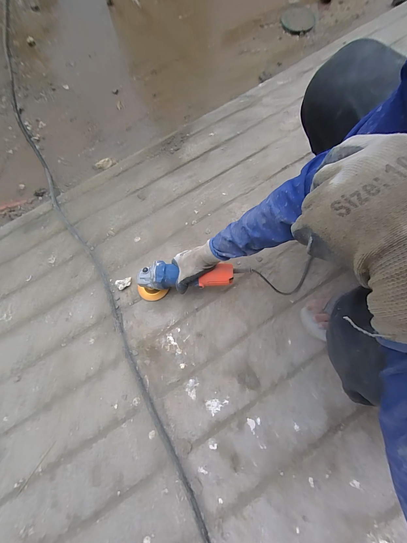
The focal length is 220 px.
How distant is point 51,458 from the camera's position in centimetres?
50.5

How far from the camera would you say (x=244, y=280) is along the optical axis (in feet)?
2.053

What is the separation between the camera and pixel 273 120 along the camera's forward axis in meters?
0.885

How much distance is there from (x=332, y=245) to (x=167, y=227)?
625 mm

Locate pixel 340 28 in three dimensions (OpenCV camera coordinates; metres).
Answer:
(0.649, -1.150, 1.059)

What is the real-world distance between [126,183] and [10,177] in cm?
53.6

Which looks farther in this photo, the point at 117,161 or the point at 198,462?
the point at 117,161

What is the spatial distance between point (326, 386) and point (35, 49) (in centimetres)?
183.0

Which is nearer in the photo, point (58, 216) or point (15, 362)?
point (15, 362)

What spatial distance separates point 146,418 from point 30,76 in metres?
1.527

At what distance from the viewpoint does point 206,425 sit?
493 millimetres

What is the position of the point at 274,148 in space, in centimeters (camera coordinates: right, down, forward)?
(26.1, -45.2, 82.2)

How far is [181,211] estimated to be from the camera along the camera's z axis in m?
0.764

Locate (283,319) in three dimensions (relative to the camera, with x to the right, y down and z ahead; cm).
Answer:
(20.3, 12.2, 56.9)

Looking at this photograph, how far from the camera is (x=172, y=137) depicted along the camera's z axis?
0.926 metres

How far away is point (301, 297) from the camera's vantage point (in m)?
0.578

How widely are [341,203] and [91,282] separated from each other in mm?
692

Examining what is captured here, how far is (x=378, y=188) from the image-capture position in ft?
0.453

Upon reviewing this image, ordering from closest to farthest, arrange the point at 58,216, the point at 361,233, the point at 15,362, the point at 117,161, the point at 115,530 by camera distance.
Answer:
the point at 361,233 < the point at 115,530 < the point at 15,362 < the point at 58,216 < the point at 117,161

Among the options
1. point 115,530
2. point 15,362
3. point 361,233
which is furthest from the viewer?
point 15,362

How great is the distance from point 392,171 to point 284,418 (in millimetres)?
514

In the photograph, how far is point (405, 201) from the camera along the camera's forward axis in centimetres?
12.7

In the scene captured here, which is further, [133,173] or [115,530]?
[133,173]
